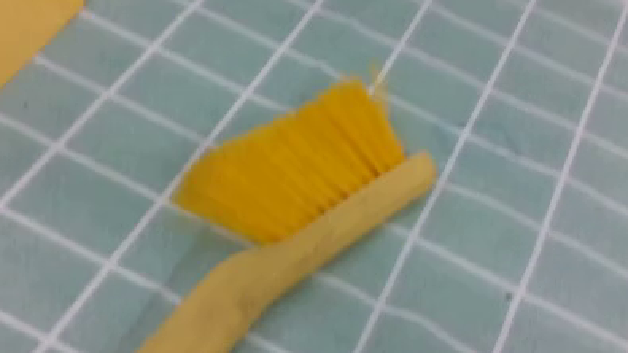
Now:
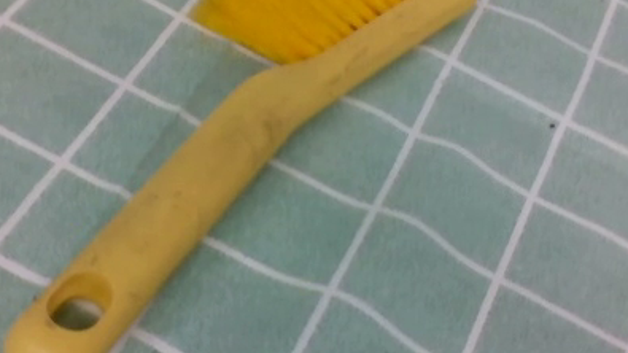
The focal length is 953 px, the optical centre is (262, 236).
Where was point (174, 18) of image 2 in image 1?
[155, 201]
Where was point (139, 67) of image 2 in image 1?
[122, 248]
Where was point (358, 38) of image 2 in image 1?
[325, 221]
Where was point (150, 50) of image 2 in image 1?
[133, 231]
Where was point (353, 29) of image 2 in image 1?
[321, 212]
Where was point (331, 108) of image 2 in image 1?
[302, 284]
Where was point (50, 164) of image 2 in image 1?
[37, 342]
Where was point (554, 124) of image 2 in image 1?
[509, 295]
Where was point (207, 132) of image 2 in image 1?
[185, 311]
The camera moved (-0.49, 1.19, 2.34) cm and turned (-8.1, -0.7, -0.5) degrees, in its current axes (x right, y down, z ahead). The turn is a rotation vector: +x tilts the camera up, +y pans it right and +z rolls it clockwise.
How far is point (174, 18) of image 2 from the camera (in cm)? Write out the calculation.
Same point in image 1: (155, 201)
Lens distortion: small
Corrected for the turn = (155, 201) rotated by (8.1, 0.7, 0.5) degrees = (166, 64)
Disparity in y = 64 − 18 = 46 px
Pixels from centre = 64 − 236 = -172 px
Depth = (focal length × move down − pixels from centre × move ahead) ÷ disparity = (953 × 1.19 − (-172) × 2.34) ÷ 46 = (1134.07 − (-402.48)) ÷ 46 = 1536.55 ÷ 46 = 33.4 cm
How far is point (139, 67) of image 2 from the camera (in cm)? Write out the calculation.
Same point in image 1: (122, 248)
Lens distortion: small
Corrected for the turn = (122, 248) rotated by (8.1, 0.7, 0.5) degrees = (133, 111)
Disparity in y = 111 − 67 = 44 px
Pixels from centre = 111 − 236 = -125 px
Depth = (focal length × move down − pixels from centre × move ahead) ÷ disparity = (953 × 1.19 − (-125) × 2.34) ÷ 44 = (1134.07 − (-292.5)) ÷ 44 = 1426.57 ÷ 44 = 32.4 cm
